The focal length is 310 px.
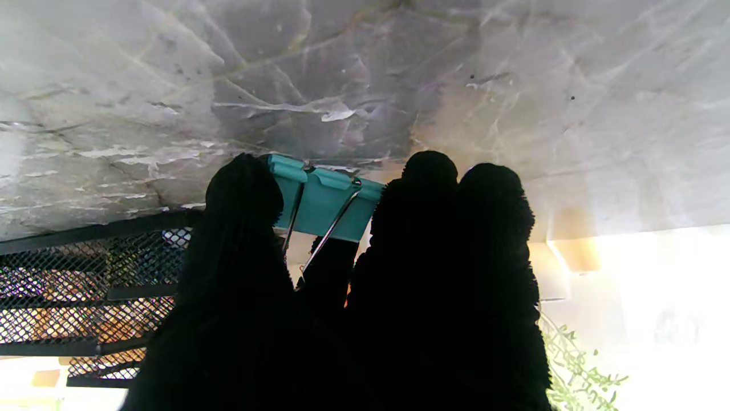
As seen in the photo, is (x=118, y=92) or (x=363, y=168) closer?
(x=118, y=92)

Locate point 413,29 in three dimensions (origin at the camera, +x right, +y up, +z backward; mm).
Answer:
(11, 36, -62)

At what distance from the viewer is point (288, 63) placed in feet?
0.225

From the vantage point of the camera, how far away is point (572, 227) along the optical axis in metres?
0.319

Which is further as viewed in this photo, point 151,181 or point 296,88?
point 151,181

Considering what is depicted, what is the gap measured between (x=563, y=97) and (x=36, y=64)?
12.9cm

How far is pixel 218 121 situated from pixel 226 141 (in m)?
0.012

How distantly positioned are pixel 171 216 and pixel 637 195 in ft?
0.963

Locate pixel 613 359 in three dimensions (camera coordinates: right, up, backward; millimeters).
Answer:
(304, -177, -363)

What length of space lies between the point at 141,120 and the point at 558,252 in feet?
1.521

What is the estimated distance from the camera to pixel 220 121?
0.291ft

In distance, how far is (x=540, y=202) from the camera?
0.678 ft

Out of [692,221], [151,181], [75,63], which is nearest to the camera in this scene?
[75,63]

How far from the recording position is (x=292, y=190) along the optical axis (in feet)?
0.343

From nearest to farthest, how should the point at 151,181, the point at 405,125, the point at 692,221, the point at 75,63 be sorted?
the point at 75,63
the point at 405,125
the point at 151,181
the point at 692,221

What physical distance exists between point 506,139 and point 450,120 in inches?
1.14

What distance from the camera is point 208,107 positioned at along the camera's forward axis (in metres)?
0.082

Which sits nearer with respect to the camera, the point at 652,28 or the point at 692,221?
the point at 652,28

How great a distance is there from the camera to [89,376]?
214 millimetres

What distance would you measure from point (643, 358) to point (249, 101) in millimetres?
498

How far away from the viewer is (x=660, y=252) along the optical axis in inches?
15.23

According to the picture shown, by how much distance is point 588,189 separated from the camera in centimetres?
18.4

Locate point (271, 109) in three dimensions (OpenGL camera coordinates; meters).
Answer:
(-0.023, 0.027, -0.085)
